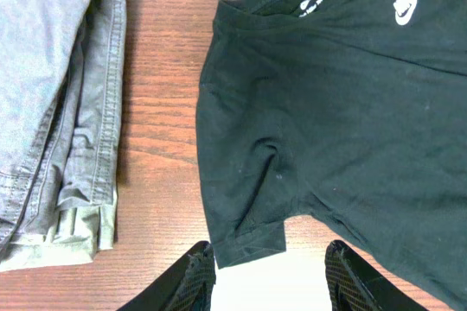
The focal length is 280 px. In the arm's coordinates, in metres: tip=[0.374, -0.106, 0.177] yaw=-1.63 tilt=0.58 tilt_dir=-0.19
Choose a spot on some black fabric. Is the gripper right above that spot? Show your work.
Black fabric: at (371, 117)
Where the gripper would land: (253, 211)
Gap right in the picture ≈ 0.120 m
Gap up in the picture ≈ 0.098 m
Picture right, in the arm's axes = (cos(yaw), sin(yaw)) = (cos(-1.63), sin(-1.63)) = (-0.059, -0.998)
Picture up, in the arm's axes = (-sin(yaw), cos(yaw)) = (0.998, -0.059)
Move = gap right × picture right + gap up × picture up = 0.120 × (-0.059, -0.998) + 0.098 × (0.998, -0.059) = (0.091, -0.126) m
New position = tip + move = (0.374, -0.106) + (0.091, -0.126) = (0.465, -0.232) m
Length of the move = √(0.091² + (-0.126)²) = 0.155 m
Lined up (within 0.02 m)? 0.155 ≥ 0.02, so no
